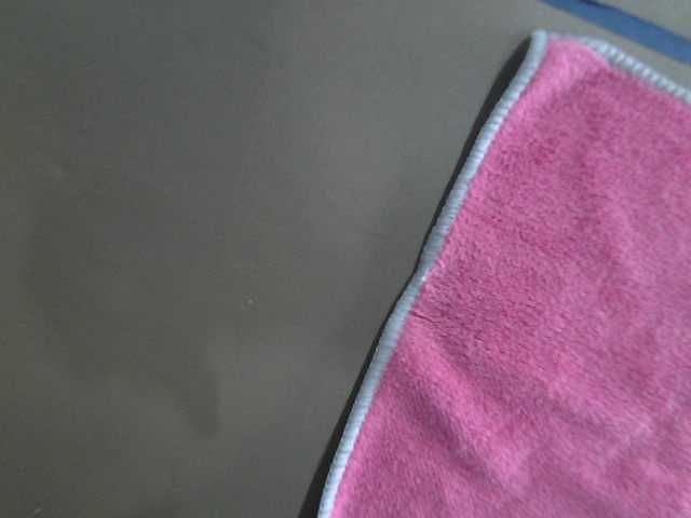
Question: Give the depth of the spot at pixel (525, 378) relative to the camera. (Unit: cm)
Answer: approx. 19.5 cm

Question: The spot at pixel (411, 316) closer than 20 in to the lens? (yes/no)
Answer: yes

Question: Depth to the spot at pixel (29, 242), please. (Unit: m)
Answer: approx. 0.188 m

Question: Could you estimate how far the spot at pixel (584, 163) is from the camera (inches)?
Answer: approx. 7.8 in

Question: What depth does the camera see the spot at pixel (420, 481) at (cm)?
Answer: approx. 19.4 cm

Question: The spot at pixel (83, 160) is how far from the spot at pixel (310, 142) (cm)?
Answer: approx. 8.6 cm

